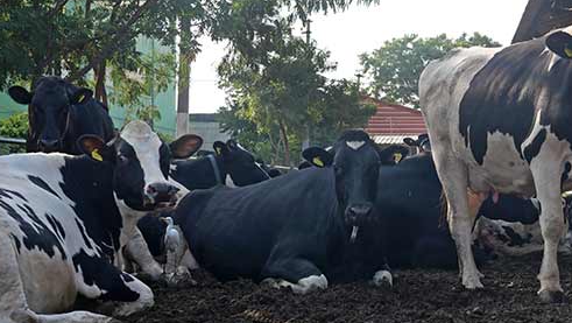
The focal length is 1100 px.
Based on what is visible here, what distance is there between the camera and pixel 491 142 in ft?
23.2

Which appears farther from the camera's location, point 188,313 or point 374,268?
point 374,268

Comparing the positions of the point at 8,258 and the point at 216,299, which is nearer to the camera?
the point at 8,258

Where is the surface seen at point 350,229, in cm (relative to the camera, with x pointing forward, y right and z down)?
(746, 44, 46)

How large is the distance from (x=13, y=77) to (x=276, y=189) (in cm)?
649

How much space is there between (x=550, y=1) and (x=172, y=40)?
1032 cm

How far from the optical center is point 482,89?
7.34m

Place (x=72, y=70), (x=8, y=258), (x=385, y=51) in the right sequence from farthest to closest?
(x=385, y=51) > (x=72, y=70) > (x=8, y=258)

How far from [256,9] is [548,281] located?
2551 cm

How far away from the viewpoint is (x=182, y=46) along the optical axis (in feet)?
83.9

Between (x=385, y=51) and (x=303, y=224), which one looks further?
(x=385, y=51)

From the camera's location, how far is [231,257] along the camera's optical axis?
8.31 m

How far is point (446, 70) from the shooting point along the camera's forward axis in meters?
8.19

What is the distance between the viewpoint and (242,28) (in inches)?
1192

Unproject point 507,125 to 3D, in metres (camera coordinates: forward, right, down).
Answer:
(6.88, 1.40, -0.23)

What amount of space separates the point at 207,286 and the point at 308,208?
905 mm

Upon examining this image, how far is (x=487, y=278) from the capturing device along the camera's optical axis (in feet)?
25.8

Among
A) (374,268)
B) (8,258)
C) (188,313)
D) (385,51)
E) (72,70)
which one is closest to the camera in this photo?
(8,258)

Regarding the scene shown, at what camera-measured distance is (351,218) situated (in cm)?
716

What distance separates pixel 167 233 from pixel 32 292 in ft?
10.5

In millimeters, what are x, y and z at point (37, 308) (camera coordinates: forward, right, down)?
(5256, -1157, 685)

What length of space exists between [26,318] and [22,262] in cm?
34

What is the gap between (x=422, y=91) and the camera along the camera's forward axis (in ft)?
27.3
